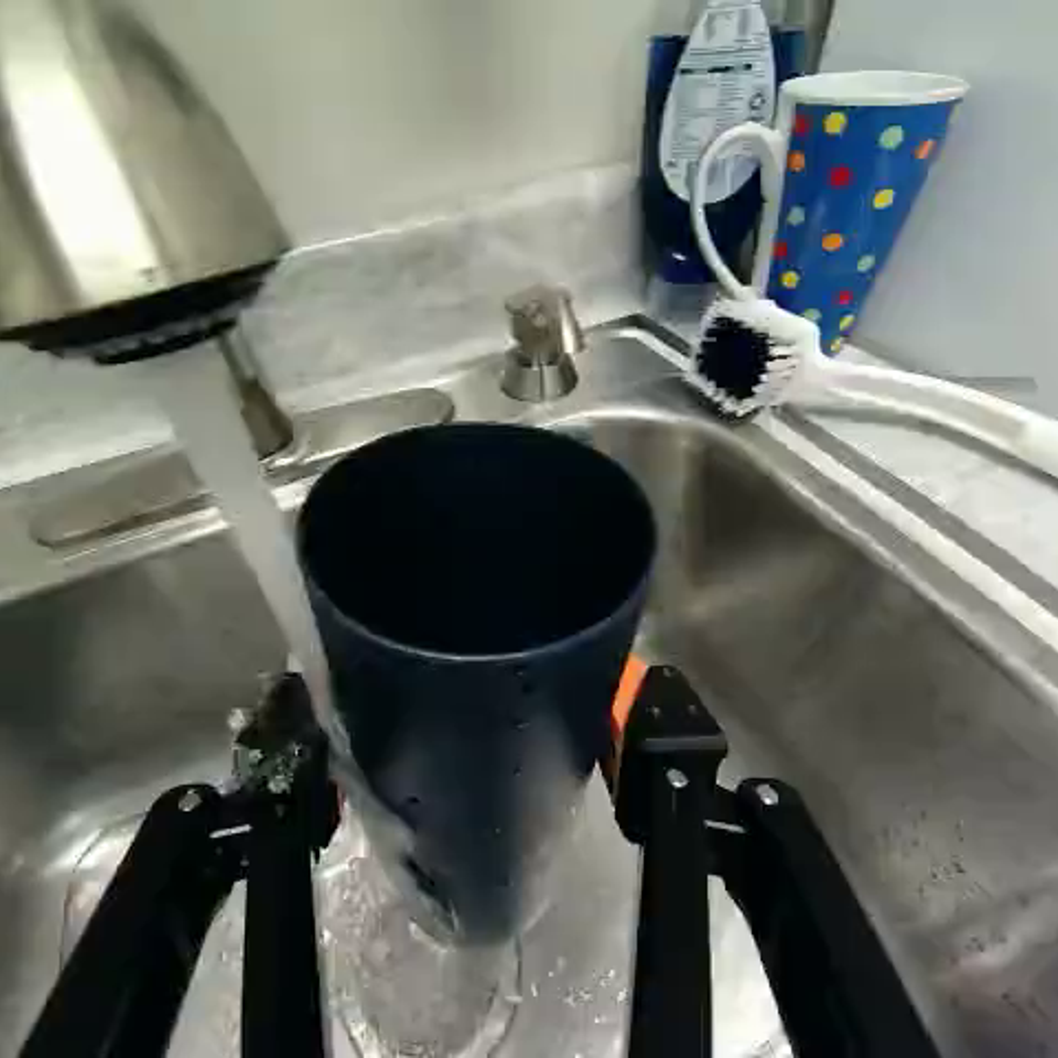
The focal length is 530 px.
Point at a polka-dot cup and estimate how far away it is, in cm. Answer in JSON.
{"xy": [851, 144], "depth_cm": 25.6}
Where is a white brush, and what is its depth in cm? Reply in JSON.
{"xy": [757, 362], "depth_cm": 28.5}
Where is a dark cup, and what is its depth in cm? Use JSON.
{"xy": [479, 552], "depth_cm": 14.4}
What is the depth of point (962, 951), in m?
0.248
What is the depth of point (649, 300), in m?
0.421
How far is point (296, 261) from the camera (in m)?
0.343
